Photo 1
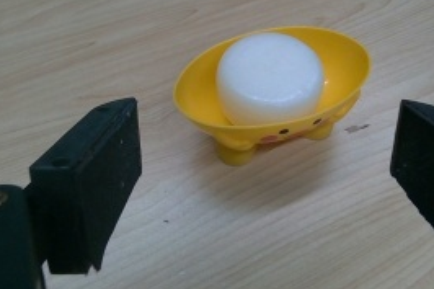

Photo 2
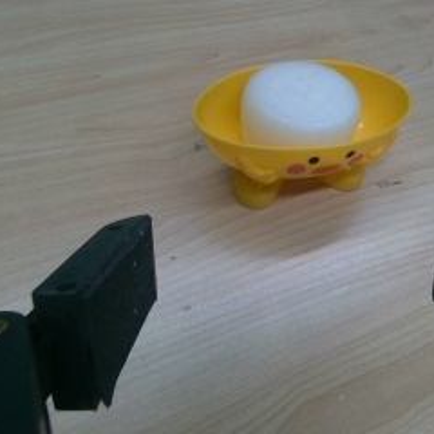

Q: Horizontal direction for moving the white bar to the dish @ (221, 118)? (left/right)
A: left
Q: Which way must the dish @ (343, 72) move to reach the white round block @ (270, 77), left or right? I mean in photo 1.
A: left
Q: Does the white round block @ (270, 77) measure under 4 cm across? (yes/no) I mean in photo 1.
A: No
